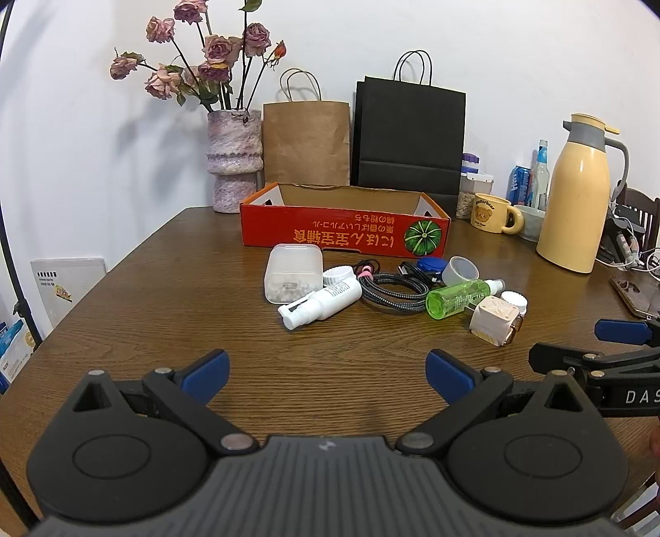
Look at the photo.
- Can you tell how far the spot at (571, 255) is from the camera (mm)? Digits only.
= 455
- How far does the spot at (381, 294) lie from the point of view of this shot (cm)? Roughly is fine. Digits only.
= 35
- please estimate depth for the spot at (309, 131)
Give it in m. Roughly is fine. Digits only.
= 0.66
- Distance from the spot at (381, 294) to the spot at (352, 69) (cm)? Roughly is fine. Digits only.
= 62
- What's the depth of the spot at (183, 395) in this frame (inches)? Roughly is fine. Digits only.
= 3
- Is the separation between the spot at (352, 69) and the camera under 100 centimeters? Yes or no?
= Yes
